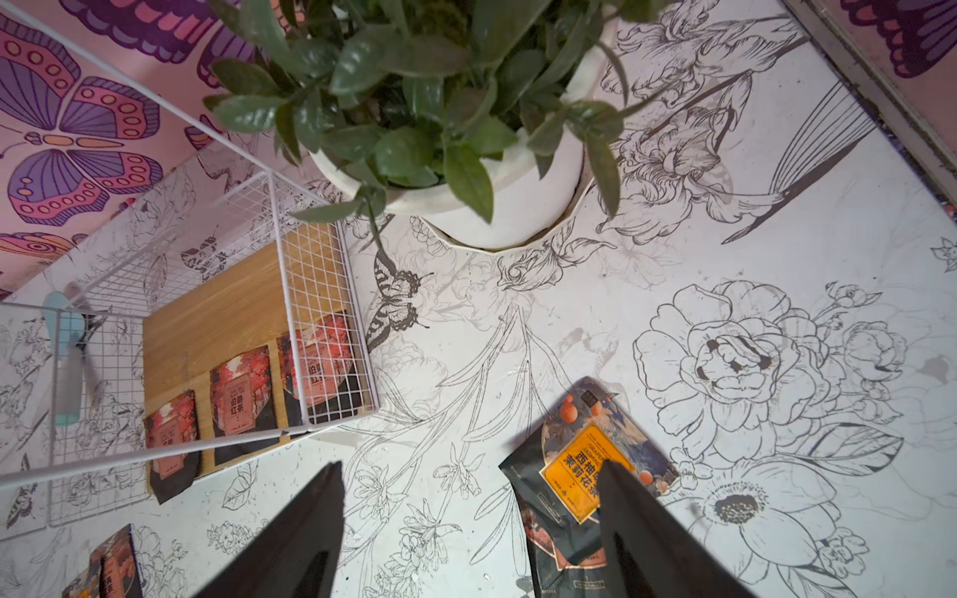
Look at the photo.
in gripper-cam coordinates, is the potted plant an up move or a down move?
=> Up
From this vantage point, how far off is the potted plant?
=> ~11.0 centimetres
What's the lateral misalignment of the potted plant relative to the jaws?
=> Left 0.9 centimetres
